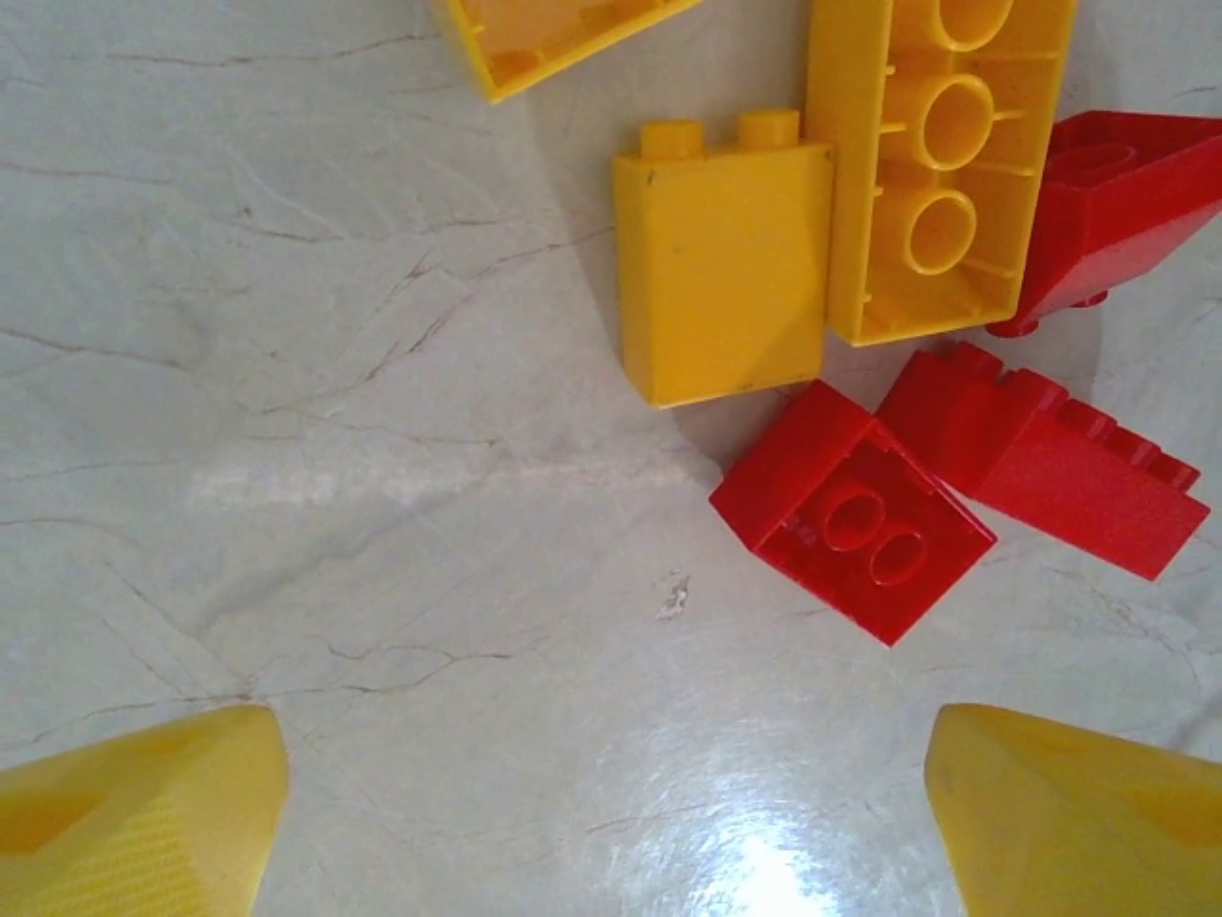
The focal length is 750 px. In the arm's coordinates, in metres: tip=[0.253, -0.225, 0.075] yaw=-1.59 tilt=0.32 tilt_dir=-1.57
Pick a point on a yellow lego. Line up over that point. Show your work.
Yellow lego: at (718, 228)
Where the gripper would land: (507, 519)
Error right in the image ≈ 0.032 m
Error up in the image ≈ 0.055 m
Image right, in the arm's axes = (cos(yaw), sin(yaw)) = (cos(-1.59), sin(-1.59)) = (-0.019, -1.000)
Image up, in the arm's axes = (-sin(yaw), cos(yaw)) = (1.000, -0.019)
Move = error right · image right + error up · image up = 0.032 · (-0.019, -1.000) + 0.055 · (1.000, -0.019) = (0.054, -0.033) m
Goal = tip + move = (0.253, -0.225) + (0.054, -0.033) = (0.307, -0.258) m
Distance to move = √(0.054² + (-0.033)²) = 0.063 m
Lined up before the move (within 0.02 m)? 0.063 ≥ 0.02, so no
